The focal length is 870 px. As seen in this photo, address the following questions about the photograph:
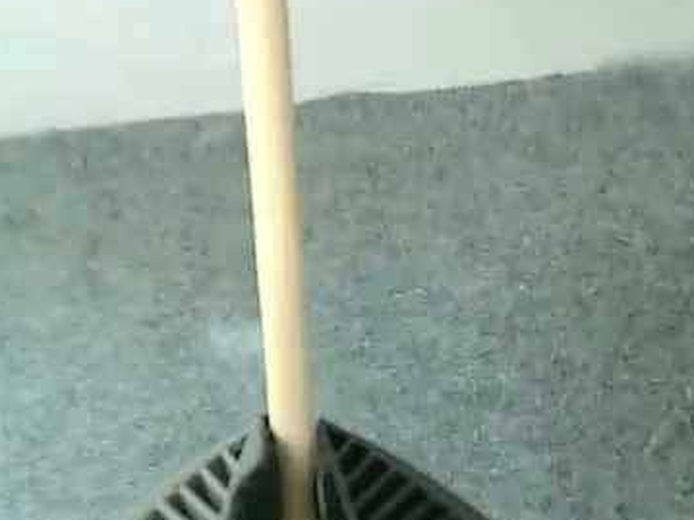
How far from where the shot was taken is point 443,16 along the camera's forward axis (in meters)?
0.44

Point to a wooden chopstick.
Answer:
[261,144]

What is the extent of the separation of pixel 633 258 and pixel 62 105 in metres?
0.32

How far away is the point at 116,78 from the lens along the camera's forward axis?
0.49 m

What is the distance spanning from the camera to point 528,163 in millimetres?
442

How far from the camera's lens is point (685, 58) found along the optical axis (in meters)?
0.46

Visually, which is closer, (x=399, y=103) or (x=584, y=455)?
(x=584, y=455)

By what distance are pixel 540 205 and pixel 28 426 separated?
26.9 cm

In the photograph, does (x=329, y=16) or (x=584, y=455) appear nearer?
(x=584, y=455)

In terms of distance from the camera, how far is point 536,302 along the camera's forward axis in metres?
0.40

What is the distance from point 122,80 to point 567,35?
23.8 centimetres

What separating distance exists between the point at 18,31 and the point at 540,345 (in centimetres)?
30.6

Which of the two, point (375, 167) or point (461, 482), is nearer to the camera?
point (461, 482)

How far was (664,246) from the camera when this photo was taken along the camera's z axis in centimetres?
40.3

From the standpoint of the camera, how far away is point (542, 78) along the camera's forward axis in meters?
0.47

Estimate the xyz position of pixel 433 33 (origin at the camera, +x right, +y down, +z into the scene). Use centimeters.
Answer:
(4.4, -11.4, 44.9)

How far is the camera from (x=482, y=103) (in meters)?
0.47

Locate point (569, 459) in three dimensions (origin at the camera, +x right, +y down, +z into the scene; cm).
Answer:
(9.3, 8.3, 36.0)
